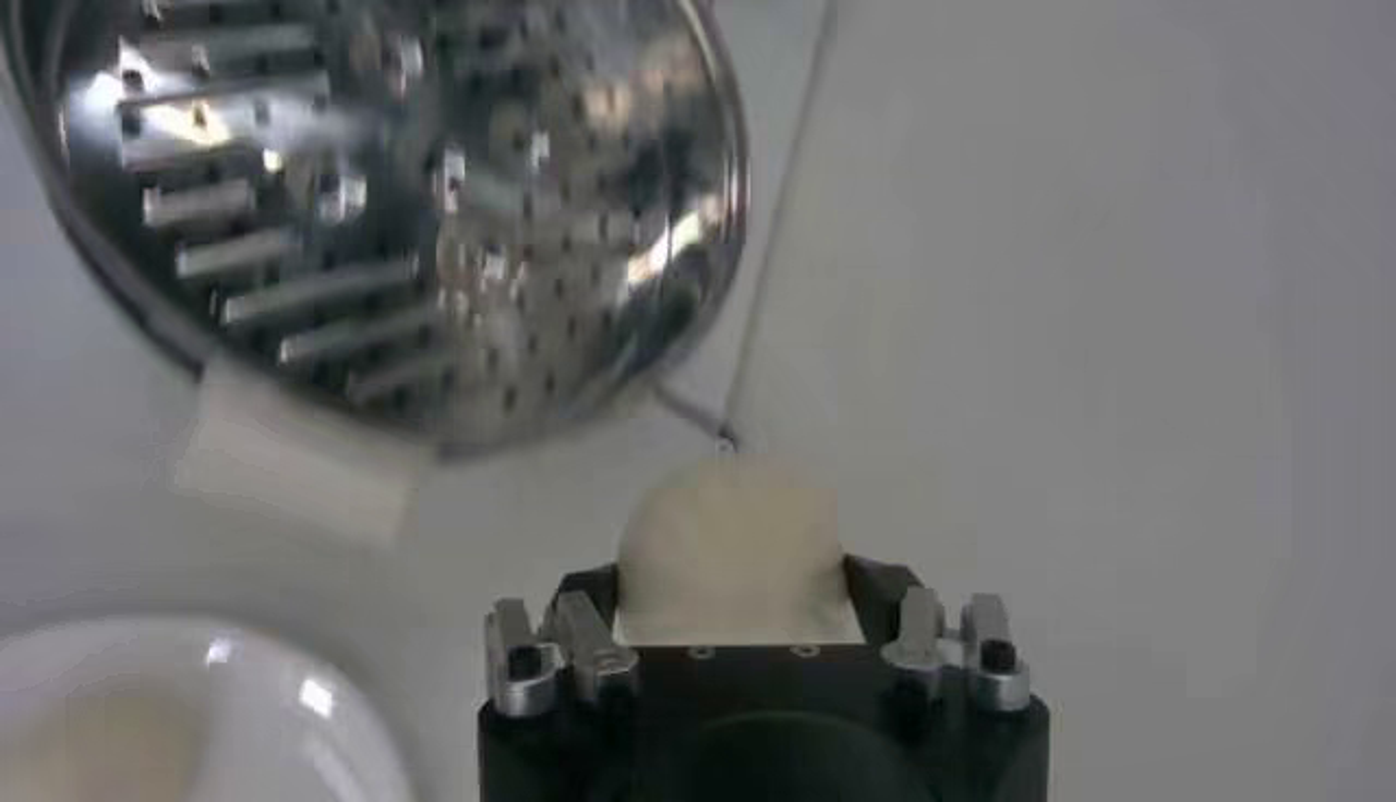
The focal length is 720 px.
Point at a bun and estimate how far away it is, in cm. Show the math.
Pixel: (731, 552)
Opposite edges: (618, 552), (841, 547)
Span in the image = √((841 − 618)² + (552 − 547)²) = 223 px
Actual span ≈ 7.1 cm
Depth = focal length × actual span ÷ span in the image = 720 × 7.1 ÷ 223 = 22.9 cm
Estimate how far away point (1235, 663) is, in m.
0.322
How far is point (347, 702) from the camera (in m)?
0.422
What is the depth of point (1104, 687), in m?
0.350
